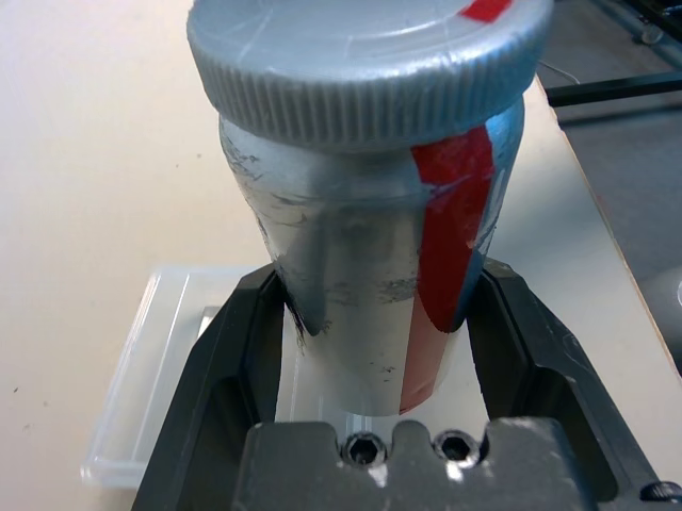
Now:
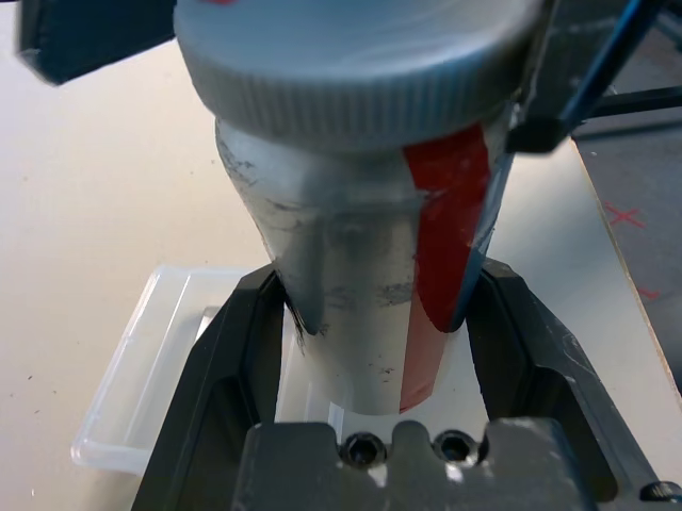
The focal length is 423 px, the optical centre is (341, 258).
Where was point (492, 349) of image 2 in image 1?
on the gripper
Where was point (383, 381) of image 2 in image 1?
moved
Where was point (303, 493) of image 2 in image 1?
on the gripper
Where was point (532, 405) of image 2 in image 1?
on the gripper
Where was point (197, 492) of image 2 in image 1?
on the gripper
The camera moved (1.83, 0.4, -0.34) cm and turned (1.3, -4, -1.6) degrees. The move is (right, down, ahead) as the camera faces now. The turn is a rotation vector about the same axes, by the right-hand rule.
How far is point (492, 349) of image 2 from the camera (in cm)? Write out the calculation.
Same point in image 1: it moves with the camera, so can't triangulate
Depth by eye ≈ 10.5 cm
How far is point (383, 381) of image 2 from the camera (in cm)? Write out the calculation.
Same point in image 1: it moved, so can't triangulate
Depth by eye ≈ 12.5 cm
